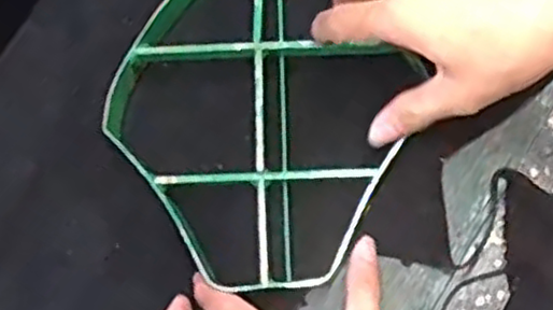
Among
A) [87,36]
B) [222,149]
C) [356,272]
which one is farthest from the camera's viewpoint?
[87,36]

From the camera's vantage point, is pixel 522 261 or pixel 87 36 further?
pixel 87 36

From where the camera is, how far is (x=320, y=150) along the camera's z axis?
23.09 inches

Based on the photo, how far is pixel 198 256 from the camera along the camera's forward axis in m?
0.471

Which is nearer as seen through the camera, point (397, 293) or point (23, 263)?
point (397, 293)

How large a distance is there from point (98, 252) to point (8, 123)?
12.0 centimetres

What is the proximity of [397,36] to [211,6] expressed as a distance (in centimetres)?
17.1

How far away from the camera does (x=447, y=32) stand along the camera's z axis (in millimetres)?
388

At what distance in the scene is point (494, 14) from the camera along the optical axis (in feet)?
1.222

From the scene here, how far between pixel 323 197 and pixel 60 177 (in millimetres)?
194

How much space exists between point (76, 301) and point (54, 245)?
0.043 m

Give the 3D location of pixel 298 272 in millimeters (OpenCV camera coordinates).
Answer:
(14, 73, 471)

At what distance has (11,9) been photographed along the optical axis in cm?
57.1

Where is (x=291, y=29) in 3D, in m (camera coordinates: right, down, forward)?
(0.010, -0.086, 0.514)

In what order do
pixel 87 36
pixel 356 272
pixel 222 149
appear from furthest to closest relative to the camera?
pixel 87 36 > pixel 222 149 > pixel 356 272

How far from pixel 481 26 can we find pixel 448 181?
0.445 ft

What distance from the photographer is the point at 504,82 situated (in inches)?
15.50

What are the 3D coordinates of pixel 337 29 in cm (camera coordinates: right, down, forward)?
(3.6, -7.4, 44.1)

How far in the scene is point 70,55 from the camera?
565mm

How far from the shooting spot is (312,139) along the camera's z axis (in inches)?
23.05

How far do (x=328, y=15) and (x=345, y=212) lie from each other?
0.398 ft

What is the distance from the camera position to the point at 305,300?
1.578 feet

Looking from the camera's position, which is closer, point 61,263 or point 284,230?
point 284,230
